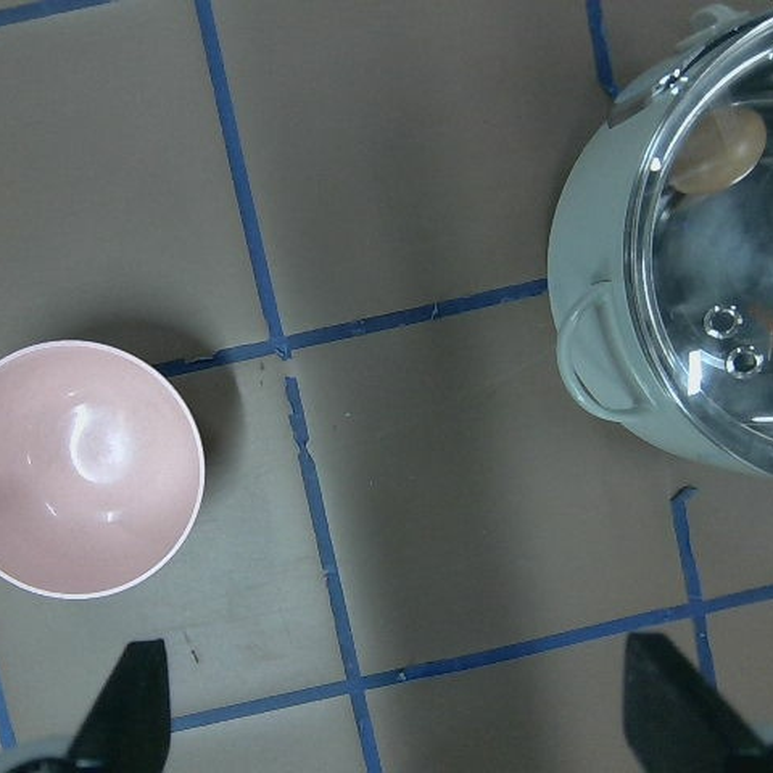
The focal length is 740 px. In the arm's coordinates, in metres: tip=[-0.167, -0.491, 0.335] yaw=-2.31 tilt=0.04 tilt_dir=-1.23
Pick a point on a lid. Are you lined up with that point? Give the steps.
Lid: pixel (735, 245)
Going straight down, the gripper lands at: (343, 437)
Offset right in the picture ≈ 0.238 m
Offset up in the picture ≈ 0.120 m
Picture right, in the arm's axes = (cos(yaw), sin(yaw)) = (cos(-2.31), sin(-2.31)) = (-0.674, -0.739)
Picture up, in the arm's axes = (-sin(yaw), cos(yaw)) = (0.739, -0.674)
Move = offset right · picture right + offset up · picture up = 0.238 · (-0.674, -0.739) + 0.120 · (0.739, -0.674) = (-0.072, -0.257) m
New position = tip + move = (-0.167, -0.491) + (-0.072, -0.257) = (-0.239, -0.748) m
Distance to move = √((-0.072)² + (-0.257)²) = 0.267 m
Lined up (within 0.02 m)? 0.267 ≥ 0.02, so no
